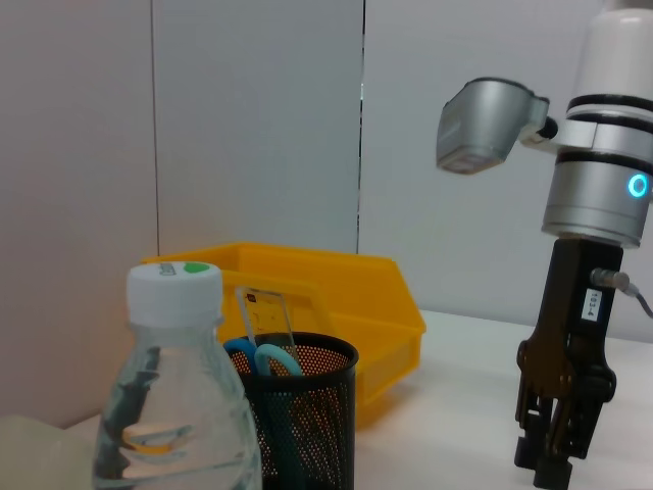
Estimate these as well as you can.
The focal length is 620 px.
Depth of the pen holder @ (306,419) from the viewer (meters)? 0.328 m, roughly.
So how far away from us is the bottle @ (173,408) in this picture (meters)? The depth is 0.201 m.
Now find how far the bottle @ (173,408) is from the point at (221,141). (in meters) Somewhere around 0.464 m.
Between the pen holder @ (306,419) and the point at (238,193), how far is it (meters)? My estimate is 0.375 m.
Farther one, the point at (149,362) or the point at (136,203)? It's the point at (136,203).
